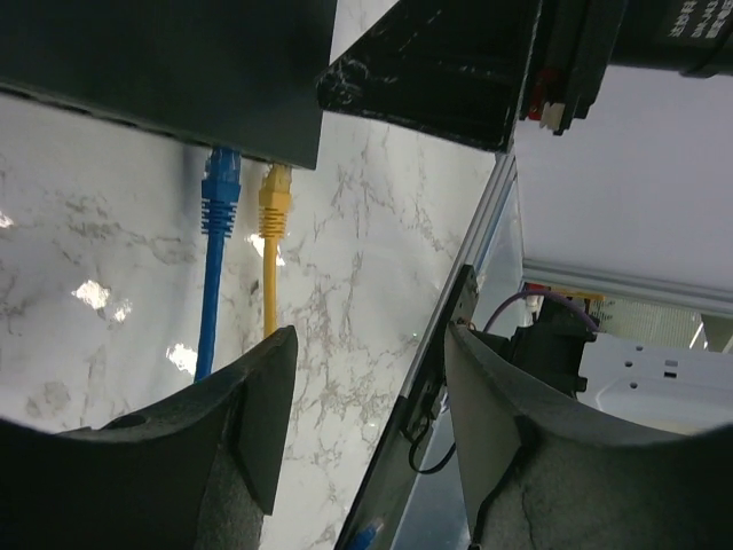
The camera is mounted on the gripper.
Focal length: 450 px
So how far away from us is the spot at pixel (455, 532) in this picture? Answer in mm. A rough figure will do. 709 mm
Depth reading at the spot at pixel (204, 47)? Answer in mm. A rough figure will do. 147 mm
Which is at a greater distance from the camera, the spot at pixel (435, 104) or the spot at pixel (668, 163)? the spot at pixel (668, 163)
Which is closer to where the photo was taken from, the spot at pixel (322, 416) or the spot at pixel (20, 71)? the spot at pixel (20, 71)
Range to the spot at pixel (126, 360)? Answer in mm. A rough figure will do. 170 mm
